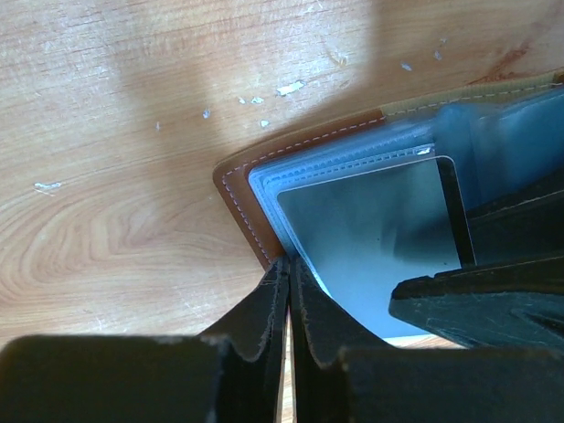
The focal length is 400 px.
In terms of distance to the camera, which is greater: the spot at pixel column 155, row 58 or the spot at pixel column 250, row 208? The spot at pixel column 250, row 208.
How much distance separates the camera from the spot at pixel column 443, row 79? Around 5.1 inches.
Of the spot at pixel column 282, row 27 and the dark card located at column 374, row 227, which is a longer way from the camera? The dark card located at column 374, row 227.
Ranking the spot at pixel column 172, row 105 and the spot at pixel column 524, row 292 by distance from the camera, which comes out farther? The spot at pixel column 172, row 105.
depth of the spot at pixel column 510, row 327 Around 3.9 inches.
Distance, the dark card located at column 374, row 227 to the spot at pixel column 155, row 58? Around 3.4 inches.
